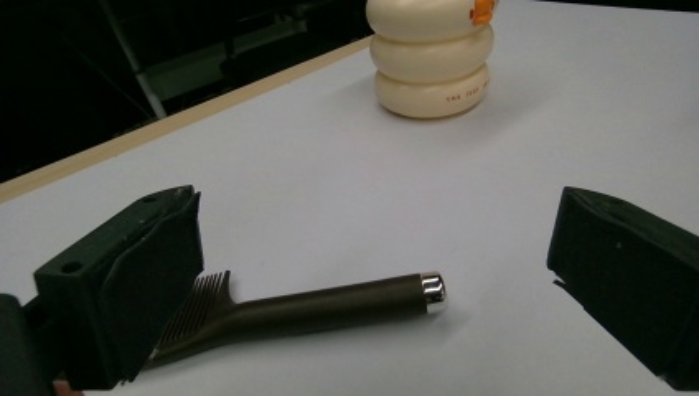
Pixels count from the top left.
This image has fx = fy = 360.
<question>Need to know if the spot at (x=648, y=233) is further from the camera than the comb @ (x=305, y=311). (yes/no)</question>
<answer>No.</answer>
<question>what is distance of the spot at (x=445, y=370) to the camera
Use millimeters.</question>
<answer>148</answer>
<question>how far apart the spot at (x=445, y=370) and the comb @ (x=305, y=311)
Use millimeters.</question>
<answer>65</answer>
